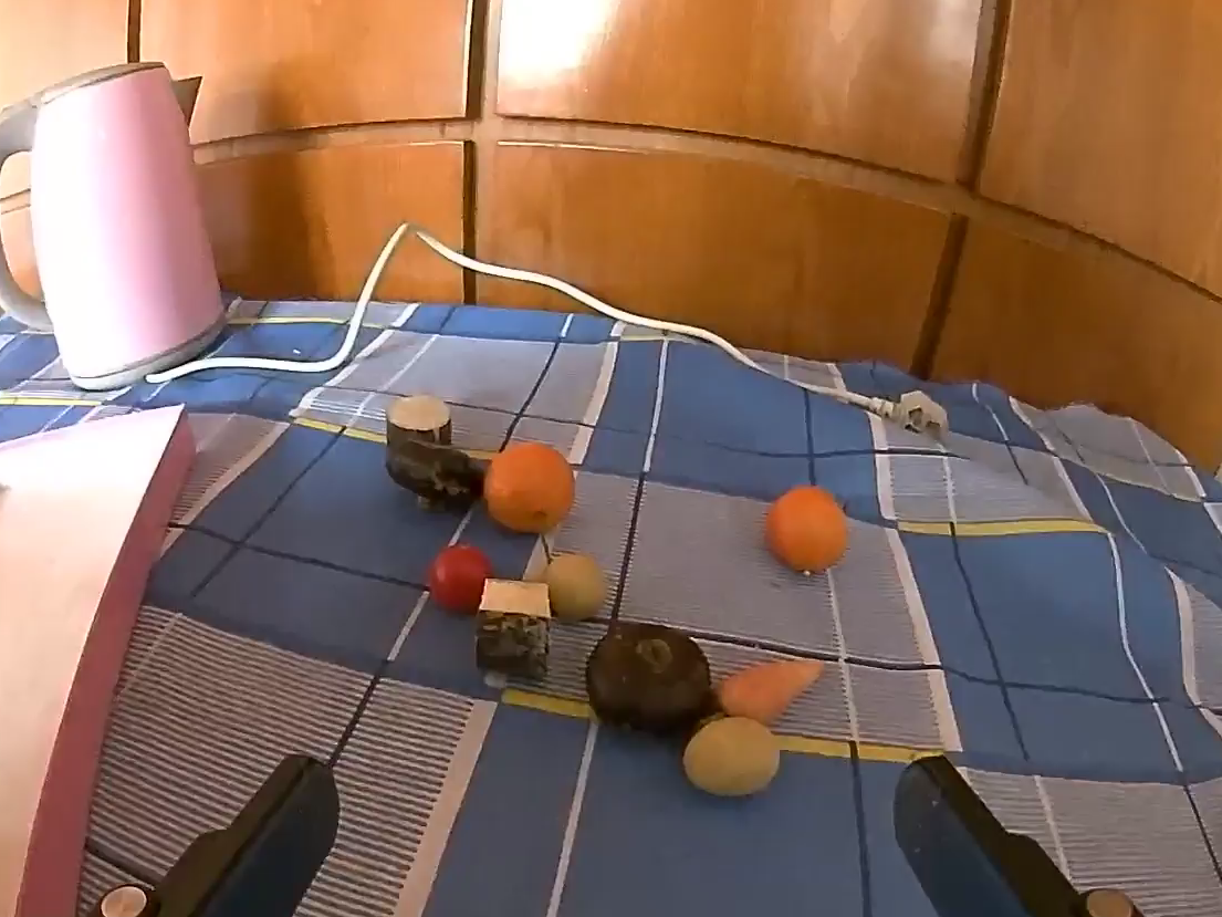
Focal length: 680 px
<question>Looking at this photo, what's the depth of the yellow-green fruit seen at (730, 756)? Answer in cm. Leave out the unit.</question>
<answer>19.8</answer>
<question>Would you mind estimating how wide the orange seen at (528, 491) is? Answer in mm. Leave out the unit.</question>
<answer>39</answer>
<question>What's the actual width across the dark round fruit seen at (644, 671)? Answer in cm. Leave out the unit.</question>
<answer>4.1</answer>
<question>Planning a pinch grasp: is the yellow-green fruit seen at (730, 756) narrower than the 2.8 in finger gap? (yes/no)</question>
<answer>Yes.</answer>
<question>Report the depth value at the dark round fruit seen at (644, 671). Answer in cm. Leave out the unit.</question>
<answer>22.0</answer>
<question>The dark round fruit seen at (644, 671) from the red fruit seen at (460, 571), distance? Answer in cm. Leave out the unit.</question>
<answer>8.4</answer>
